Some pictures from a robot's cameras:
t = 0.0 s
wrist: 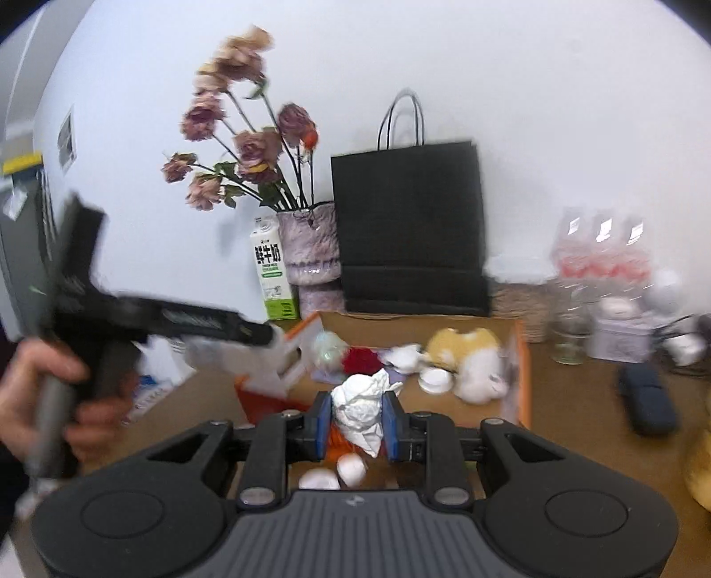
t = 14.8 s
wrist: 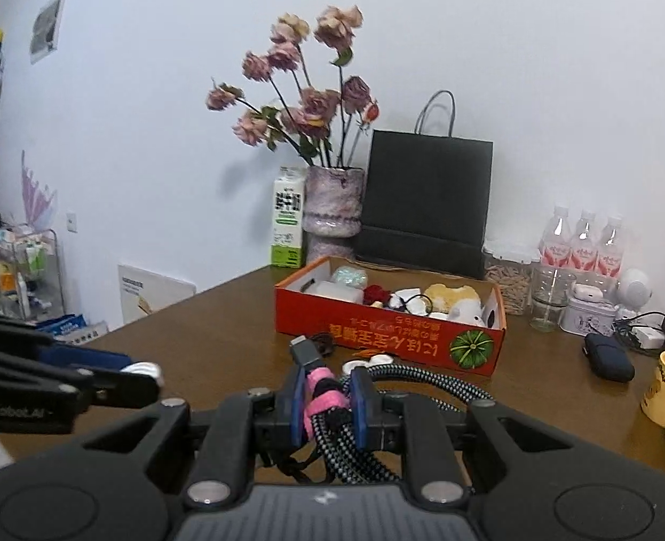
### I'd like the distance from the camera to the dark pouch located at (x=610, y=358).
48.5 cm

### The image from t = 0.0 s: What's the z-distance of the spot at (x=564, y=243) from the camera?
46.0 cm

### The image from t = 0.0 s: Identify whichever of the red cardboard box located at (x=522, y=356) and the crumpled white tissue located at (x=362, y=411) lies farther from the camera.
the red cardboard box

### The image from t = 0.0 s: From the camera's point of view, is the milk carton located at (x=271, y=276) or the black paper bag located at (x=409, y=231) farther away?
the milk carton

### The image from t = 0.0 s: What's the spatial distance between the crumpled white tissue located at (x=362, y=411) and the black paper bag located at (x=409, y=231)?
41.7 cm

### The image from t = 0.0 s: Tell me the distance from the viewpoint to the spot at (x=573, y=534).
3.9 cm

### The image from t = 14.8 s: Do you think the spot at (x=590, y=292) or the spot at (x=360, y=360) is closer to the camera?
the spot at (x=360, y=360)

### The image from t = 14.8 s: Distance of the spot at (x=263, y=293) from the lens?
73.6 cm

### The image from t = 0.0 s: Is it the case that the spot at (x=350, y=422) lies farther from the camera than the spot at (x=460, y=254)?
no

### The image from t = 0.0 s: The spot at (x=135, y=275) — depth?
118.0 cm

